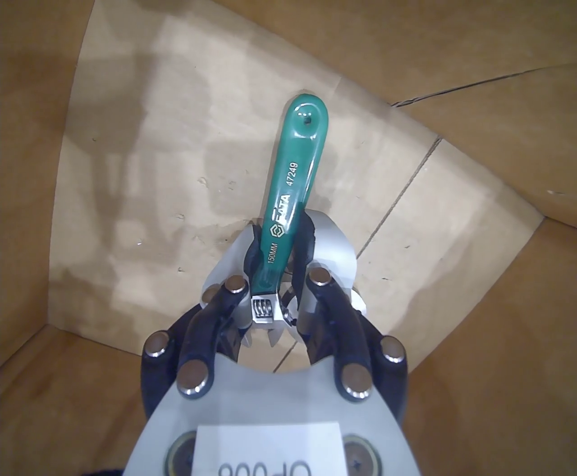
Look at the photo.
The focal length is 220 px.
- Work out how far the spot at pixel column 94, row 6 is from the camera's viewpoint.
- 8.3 centimetres
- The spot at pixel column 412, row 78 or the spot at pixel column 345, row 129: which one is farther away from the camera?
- the spot at pixel column 345, row 129
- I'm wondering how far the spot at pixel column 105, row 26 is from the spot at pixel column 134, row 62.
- 2.0 centimetres
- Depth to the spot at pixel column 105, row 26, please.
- 8.7 centimetres
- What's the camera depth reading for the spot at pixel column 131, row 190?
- 11.4 centimetres
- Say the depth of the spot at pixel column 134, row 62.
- 9.3 centimetres
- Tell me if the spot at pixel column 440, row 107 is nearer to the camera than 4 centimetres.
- no
